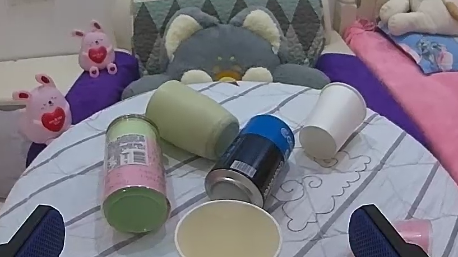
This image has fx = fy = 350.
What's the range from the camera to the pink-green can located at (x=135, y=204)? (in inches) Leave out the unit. 12
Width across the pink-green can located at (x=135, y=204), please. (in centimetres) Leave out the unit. 6
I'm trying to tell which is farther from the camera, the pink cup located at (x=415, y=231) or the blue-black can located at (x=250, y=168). blue-black can
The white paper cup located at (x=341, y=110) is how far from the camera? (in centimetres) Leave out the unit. 41
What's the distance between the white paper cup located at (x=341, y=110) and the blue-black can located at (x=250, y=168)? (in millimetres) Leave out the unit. 162
